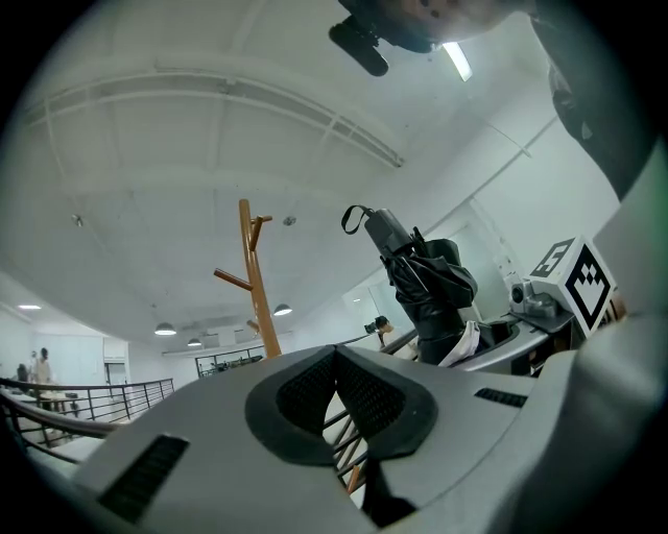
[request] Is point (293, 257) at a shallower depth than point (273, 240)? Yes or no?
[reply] No
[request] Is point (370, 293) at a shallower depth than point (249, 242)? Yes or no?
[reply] No
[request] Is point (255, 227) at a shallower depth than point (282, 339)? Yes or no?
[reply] Yes
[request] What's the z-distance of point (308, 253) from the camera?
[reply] 13.8 feet
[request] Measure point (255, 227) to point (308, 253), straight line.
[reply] 12.8 feet
